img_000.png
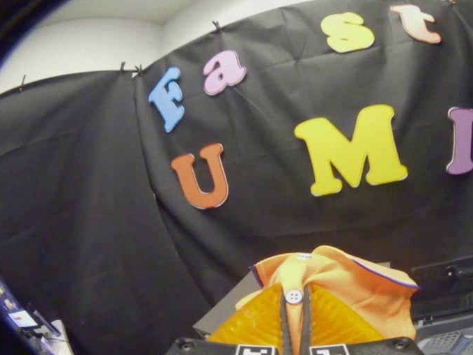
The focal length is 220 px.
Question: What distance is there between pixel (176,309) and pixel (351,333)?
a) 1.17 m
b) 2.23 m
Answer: a

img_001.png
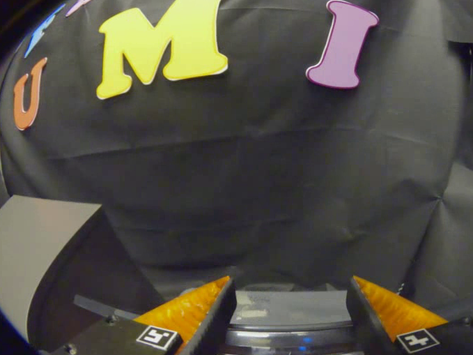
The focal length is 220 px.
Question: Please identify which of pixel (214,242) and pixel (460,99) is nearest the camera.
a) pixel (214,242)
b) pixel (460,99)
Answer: b

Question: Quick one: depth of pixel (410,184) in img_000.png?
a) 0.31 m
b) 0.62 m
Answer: b

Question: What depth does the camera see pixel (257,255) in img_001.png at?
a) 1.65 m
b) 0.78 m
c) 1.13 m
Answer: b

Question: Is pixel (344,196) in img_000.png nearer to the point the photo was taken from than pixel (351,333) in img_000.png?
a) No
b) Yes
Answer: a

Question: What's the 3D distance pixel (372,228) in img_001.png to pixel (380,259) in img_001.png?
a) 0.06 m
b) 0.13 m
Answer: b

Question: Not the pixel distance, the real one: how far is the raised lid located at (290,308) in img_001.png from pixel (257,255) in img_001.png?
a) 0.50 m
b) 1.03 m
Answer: a

